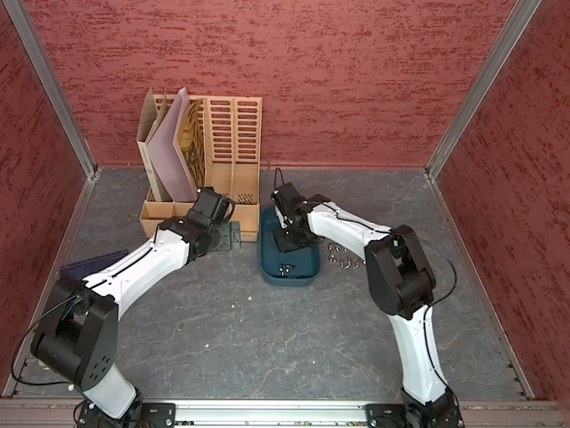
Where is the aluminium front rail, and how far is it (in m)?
(198, 422), 0.777 m
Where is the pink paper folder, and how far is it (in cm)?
(175, 175), 102.4 cm
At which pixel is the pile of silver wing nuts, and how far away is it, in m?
(282, 269), 0.979 m
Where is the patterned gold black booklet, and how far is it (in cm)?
(192, 139), 103.3 cm
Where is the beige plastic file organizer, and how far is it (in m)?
(219, 139), 1.178 m
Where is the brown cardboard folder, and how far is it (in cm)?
(151, 113), 98.5 cm
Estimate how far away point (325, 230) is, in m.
0.72
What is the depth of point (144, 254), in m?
0.56
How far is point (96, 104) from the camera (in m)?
1.08
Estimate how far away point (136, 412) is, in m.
0.67
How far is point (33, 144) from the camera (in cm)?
94.1
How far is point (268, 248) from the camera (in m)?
1.02
